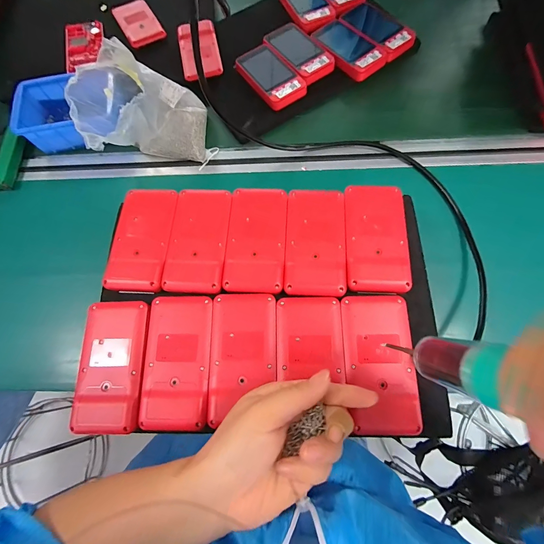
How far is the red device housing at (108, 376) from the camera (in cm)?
27.7
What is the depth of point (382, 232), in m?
0.298
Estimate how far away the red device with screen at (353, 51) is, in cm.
46.8
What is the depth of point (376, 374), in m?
0.258
